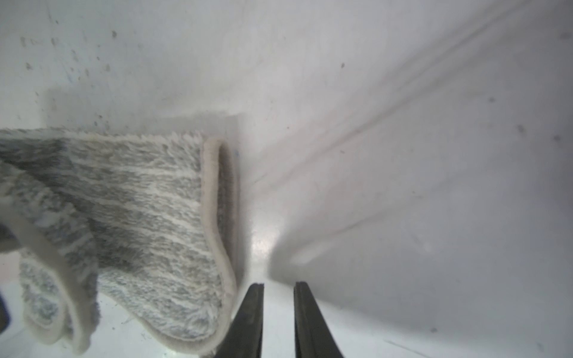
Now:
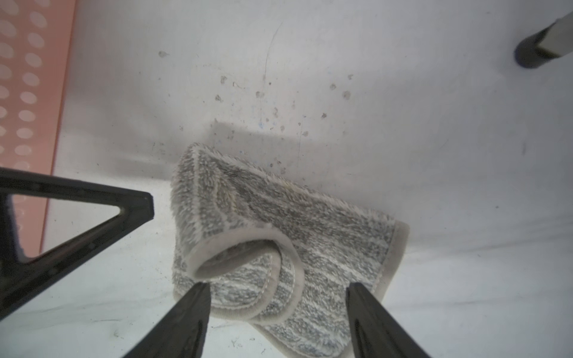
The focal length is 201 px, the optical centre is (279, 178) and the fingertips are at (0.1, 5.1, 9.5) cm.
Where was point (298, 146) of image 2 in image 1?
[107, 88]
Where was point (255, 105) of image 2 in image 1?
[56, 57]
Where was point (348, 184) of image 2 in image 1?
[167, 113]
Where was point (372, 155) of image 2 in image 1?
[176, 62]
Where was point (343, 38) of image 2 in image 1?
out of view
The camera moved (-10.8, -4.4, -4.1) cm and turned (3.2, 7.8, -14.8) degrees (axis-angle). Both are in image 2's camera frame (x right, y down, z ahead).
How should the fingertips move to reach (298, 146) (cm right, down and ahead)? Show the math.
In image 1: (107, 88)
Lens distortion: small
Without the rotation = (107, 88) rotated by (-3.2, -7.8, 14.8) degrees = (92, 42)
Disparity in x = 92 - 298 = -206 px
Pixels from centre = 92 - 279 = -187 px
Depth = (focal length * move right - pixels from centre * move ahead) / disparity = (201 * (-10.8) - (-187) * (-4.1)) / (-206) = (-2170.8 - 766.7) / (-206) = -2937.5 / (-206) = 14.3 cm
Right of the camera ~ 1.3 cm
Down from the camera ~ -2.1 cm
From the fingertips = (right, down, depth) - fingertips = (1.3, -2.1, 14.3) - (0.1, 5.1, 9.5) = (1.2, -7.2, 4.8) cm
Is that point where the fingertips would close? no
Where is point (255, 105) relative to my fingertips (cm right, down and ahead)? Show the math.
In image 1: (56, 57)
Lens distortion: small
Without the rotation = (56, 57) rotated by (-3.2, -7.8, 14.8) degrees = (42, -9)
Disparity in x = 42 - 255 = -213 px
Pixels from centre = 42 - 279 = -237 px
Depth = (focal length * move right - pixels from centre * move ahead) / disparity = (201 * (-10.8) - (-237) * (-4.1)) / (-213) = (-2170.8 - 971.7) / (-213) = -3142.5 / (-213) = 14.8 cm
Right of the camera ~ -1.7 cm
Down from the camera ~ -5.0 cm
From the fingertips = (right, down, depth) - fingertips = (-1.7, -5.0, 14.8) - (0.1, 5.1, 9.5) = (-1.8, -10.1, 5.3) cm
Is that point where the fingertips would close? no
